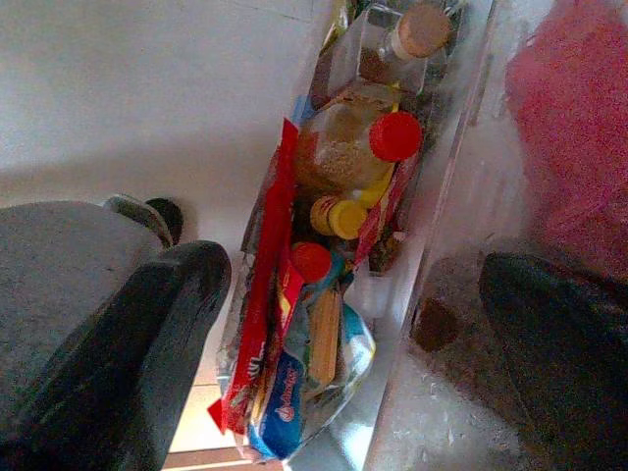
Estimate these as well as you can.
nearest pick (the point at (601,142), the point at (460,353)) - the point at (601,142)
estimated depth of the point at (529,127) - 10.0 centimetres
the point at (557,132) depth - 9.3 centimetres
